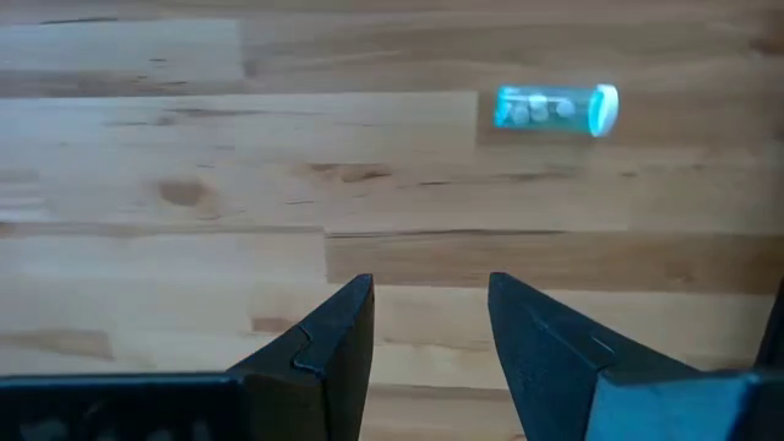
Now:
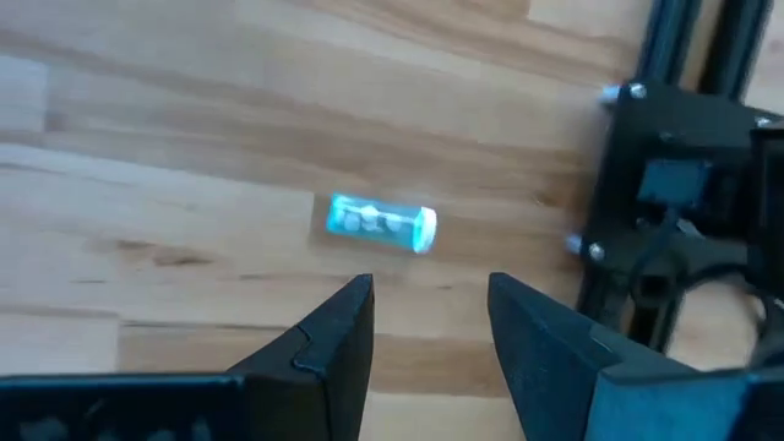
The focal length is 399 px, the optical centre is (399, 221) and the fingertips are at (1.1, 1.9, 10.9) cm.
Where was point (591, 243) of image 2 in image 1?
out of view
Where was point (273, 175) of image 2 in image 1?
[437, 80]
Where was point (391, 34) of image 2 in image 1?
out of view
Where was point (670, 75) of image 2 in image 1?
out of view
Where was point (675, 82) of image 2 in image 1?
out of view
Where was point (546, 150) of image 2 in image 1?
out of view
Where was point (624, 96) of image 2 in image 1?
out of view
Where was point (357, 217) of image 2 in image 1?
[525, 108]
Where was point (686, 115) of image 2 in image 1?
out of view
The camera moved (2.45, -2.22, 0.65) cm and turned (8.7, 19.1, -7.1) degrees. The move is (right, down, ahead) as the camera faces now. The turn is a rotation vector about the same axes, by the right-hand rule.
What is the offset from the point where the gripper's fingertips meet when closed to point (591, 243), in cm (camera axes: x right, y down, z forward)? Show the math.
Same point in image 1: out of view, so can't triangulate
Estimated depth ≈ 27.3 cm
Right of the camera = (x - centre x) × depth / focal length = (591 - 399) × 27.3 / 399 = 13.1 cm
Down from the camera = (y - centre y) × depth / focal length = (243 - 221) × 27.3 / 399 = 1.5 cm
Offset = (right, down, depth) - fingertips = (13.1, 1.5, 27.3) - (1.1, 1.9, 10.9) = (12.0, -0.4, 16.4) cm
Between the fingers? no
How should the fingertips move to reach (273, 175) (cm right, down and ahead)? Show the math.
Same point in image 1: (437, 80)
Lens distortion: small
Without the rotation = (437, 80) rotated by (-8.7, -19.1, 7.1) degrees = (317, 141)
Shift in x = 317 - 273 = 44 px
Pixels from centre = 317 - 399 = -82 px
Depth = (focal length × move right - pixels from centre × move ahead) / shift = (399 × 2.45 - (-82) × 0.65) / 44 = (977.55 - (-53.3)) / 44 = 1030.85 / 44 = 23.4 cm
Right of the camera = (x - centre x) × depth / focal length = (273 - 399) × 23.4 / 399 = -7.4 cm
Down from the camera = (y - centre y) × depth / focal length = (175 - 221) × 23.4 / 399 = -2.7 cm
Offset = (right, down, depth) - fingertips = (-7.4, -2.7, 23.4) - (1.1, 1.9, 10.9) = (-8.5, -4.6, 12.5) cm
Between the fingers? no
